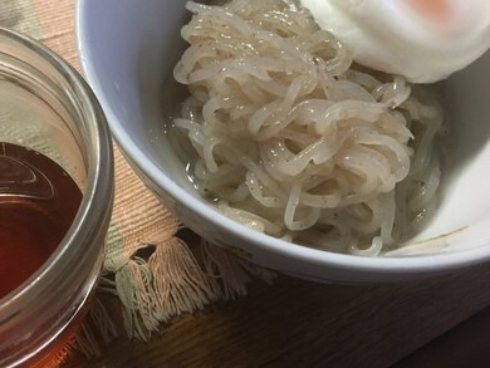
Under 80 cm from the camera, the shirataki noodle at (300, 126)?
1. Yes
2. No
Answer: 1.
Pixel (401, 52) from the shirataki noodle at (300, 126), distance?
1. 3.7 cm
2. 2.0 cm
Answer: 1.
How much distance separates the camera from pixel (403, 42)?
1. 144.3 cm
2. 69.7 cm
3. 16.2 cm
4. 33.6 cm
Answer: 4.
Is pixel (230, 92) nearer than 25 cm to the camera or not?
1. Yes
2. No
Answer: 2.
what depth is pixel (401, 52) at
1. 15.5 cm
2. 33.9 cm
Answer: 2.
How far away does pixel (16, 6) sit from the point where this was shot?
1. 38.5 cm
2. 79.9 cm
Answer: 1.
